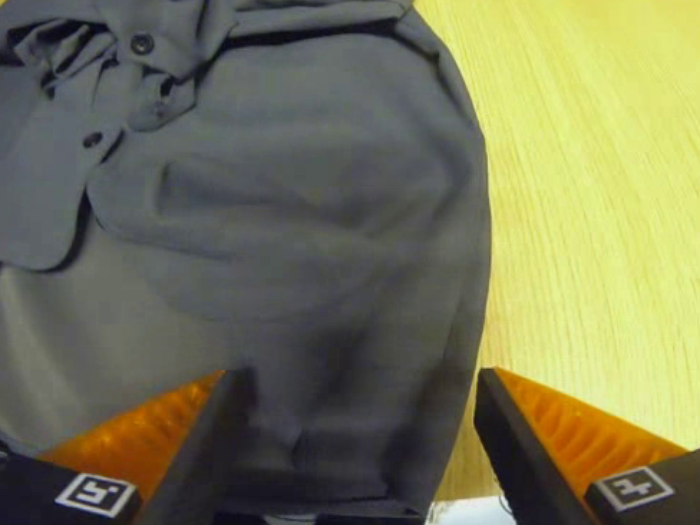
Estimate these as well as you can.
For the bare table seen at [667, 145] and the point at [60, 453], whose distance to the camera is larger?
bare table seen at [667, 145]
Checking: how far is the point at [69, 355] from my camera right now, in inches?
7
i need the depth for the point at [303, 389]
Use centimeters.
18
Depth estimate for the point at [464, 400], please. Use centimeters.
17
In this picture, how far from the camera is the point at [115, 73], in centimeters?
28
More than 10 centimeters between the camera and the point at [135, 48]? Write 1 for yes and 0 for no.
1
